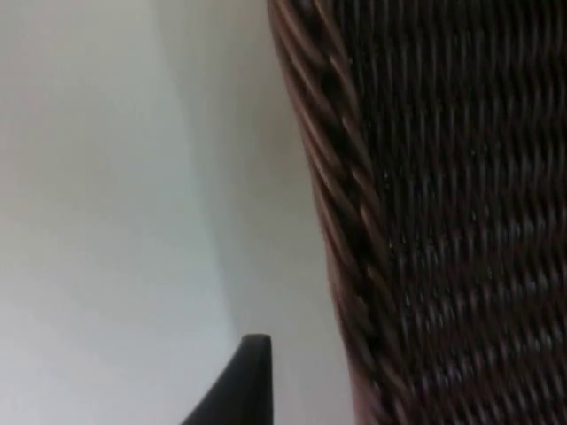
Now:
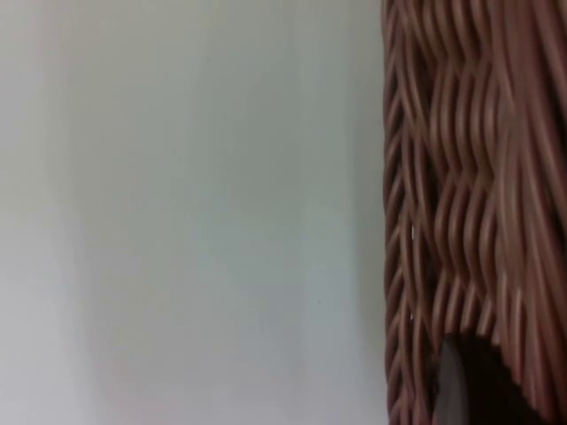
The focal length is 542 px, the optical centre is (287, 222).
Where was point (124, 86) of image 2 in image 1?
[308, 333]
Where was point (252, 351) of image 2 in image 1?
out of view
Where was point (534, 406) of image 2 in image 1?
on the gripper
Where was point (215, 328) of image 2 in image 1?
out of view
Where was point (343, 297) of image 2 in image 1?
out of view
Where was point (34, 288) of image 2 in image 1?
out of view
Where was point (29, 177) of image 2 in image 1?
out of view
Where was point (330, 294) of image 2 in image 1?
out of view
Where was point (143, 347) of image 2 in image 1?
out of view
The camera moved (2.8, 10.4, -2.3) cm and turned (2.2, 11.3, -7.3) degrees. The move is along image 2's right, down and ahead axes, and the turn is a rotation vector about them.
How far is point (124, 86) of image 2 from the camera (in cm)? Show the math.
Match in image 1: (308, 333)
Lens distortion: small
Without the rotation = (308, 333) rotated by (-2.2, -11.3, 7.3) degrees = (184, 352)
Shift in y = 352 - 86 = 266 px
Pixels from centre = 352 - 222 = 130 px
Depth = (focal length · move down - pixels from centre · move ahead) / shift = (542 · 10.4 - 130 · (-2.3)) / 266 = (5636.8 - (-299)) / 266 = 5935.8 / 266 = 22.3 cm
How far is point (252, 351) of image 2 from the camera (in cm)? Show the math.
Match in image 1: out of view, so can't triangulate
Estimated depth ≈ 26.4 cm
